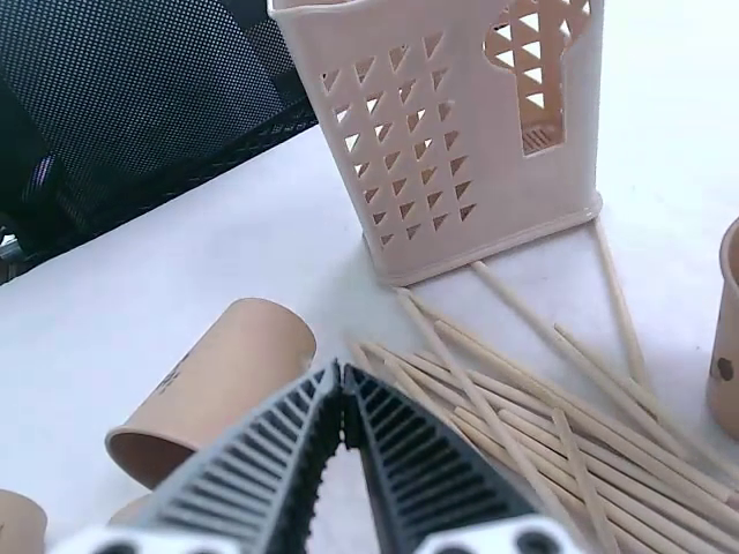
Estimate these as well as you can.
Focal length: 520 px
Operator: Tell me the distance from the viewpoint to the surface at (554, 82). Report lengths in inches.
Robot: 10.3
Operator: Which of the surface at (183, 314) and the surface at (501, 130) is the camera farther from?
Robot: surface at (183, 314)
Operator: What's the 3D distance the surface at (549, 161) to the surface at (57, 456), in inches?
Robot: 12.6
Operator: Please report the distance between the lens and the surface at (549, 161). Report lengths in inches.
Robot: 11.0
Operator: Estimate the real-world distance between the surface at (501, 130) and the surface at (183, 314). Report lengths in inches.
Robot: 9.1
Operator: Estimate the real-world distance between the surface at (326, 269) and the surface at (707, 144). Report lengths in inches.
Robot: 9.8
